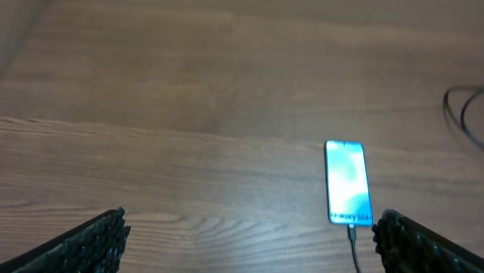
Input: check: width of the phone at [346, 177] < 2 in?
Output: No.
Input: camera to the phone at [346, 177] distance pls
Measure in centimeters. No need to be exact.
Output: ~46 cm.
